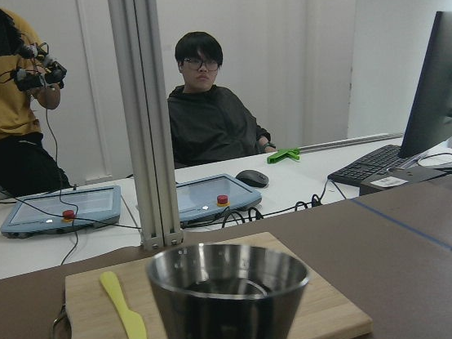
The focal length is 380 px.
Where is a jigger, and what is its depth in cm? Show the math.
Location: (228, 297)
Opposite edges: (161, 316), (294, 316)
Size in pixels = 294 − 161 = 133 px
Real size ≈ 5.3 cm
Depth = focal length × real size ÷ size in pixels = 380 × 5.3 ÷ 133 = 15.1 cm
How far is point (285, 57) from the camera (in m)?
2.566
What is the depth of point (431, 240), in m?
0.603
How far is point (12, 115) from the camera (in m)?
1.454
